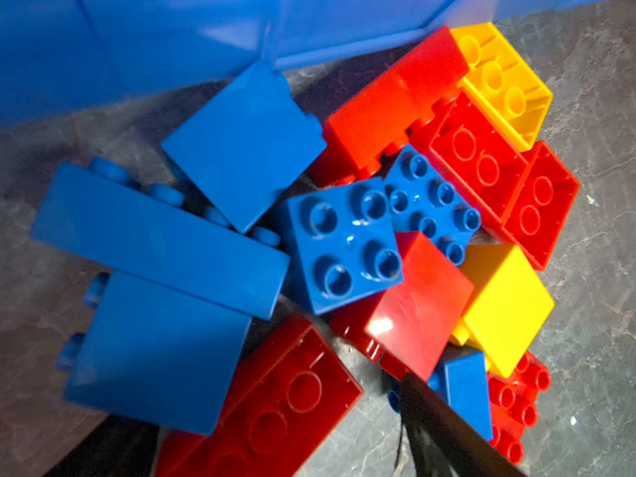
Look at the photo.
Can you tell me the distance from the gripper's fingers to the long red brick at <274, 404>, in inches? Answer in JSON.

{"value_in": 0.3}

